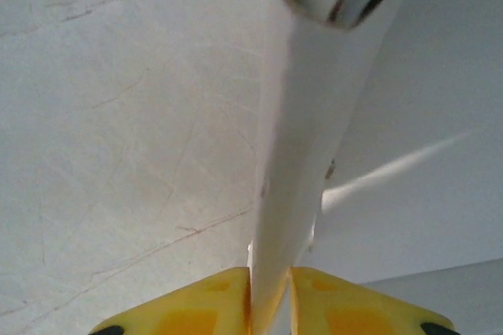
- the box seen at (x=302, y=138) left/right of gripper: Right
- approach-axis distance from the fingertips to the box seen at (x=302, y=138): 1.7 inches
